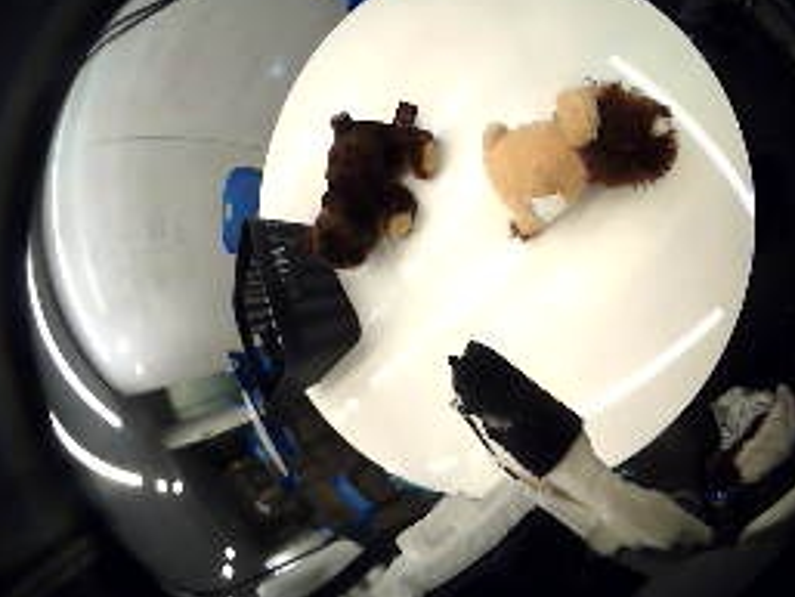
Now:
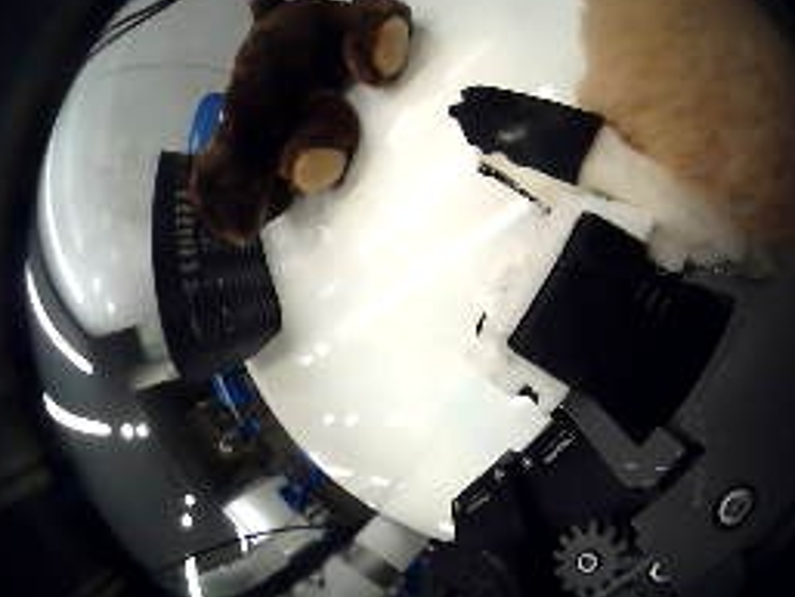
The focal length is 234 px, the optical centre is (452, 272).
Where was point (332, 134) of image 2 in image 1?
[405, 206]
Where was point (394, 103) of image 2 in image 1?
[433, 187]
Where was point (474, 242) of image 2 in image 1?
[485, 248]
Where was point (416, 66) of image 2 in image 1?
[444, 166]
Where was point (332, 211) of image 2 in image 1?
[404, 248]
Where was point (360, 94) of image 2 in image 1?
[412, 183]
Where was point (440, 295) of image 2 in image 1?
[474, 277]
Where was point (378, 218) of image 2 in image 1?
[435, 246]
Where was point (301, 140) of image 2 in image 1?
[389, 209]
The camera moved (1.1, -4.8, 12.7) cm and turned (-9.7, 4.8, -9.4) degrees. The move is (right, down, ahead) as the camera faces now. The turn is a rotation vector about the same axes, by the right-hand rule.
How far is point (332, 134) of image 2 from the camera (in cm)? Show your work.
Same point in image 1: (405, 206)
Lens distortion: too large to triangulate
Depth ≈ 11.4 cm
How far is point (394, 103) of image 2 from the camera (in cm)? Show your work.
Same point in image 1: (433, 187)
Lens distortion: too large to triangulate
Depth ≈ 11.8 cm
